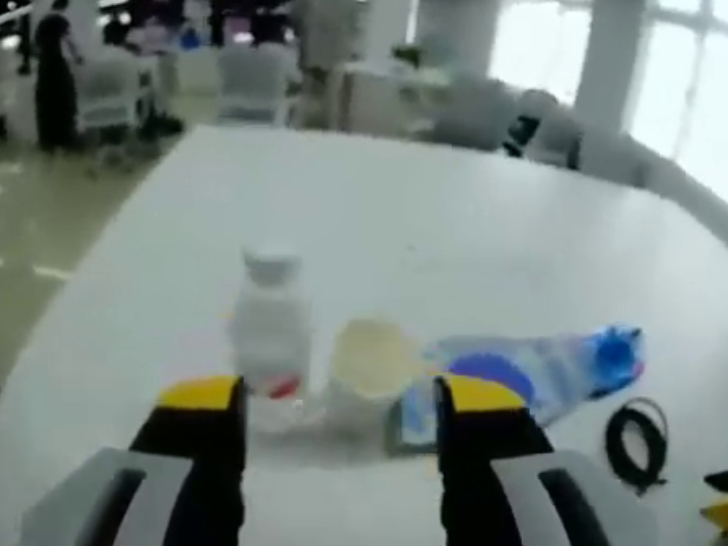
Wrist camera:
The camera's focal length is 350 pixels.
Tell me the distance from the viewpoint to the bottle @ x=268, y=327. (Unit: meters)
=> 0.183 m.
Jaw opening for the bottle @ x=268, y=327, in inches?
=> 1.7 in.
